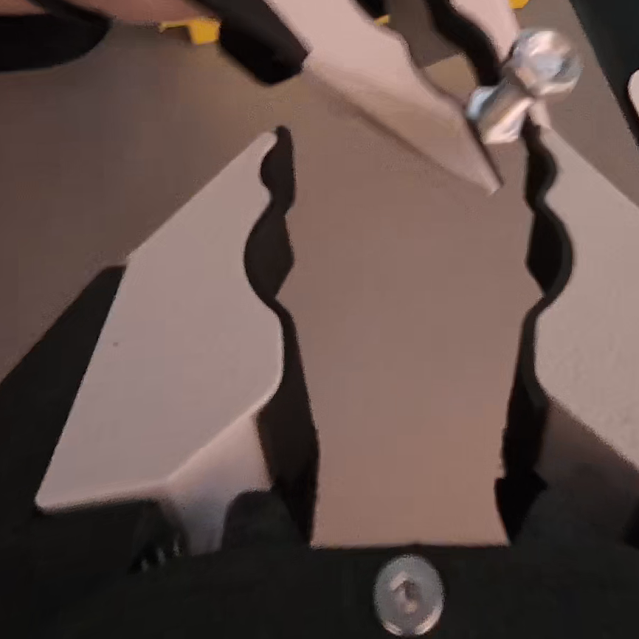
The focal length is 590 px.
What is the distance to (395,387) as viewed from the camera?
1.182 feet

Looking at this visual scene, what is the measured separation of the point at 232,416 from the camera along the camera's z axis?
0.249ft

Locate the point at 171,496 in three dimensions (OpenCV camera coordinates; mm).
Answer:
(-14, 17, 71)

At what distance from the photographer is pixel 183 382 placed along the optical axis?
0.081 m

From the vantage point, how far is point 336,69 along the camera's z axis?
147 mm

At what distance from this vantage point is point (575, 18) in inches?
17.07

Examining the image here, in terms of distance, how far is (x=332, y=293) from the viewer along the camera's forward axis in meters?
0.369

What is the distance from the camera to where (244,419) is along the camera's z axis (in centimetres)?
7.5

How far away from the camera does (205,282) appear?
0.093 metres

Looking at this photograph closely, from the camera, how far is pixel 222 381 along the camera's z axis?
80 millimetres
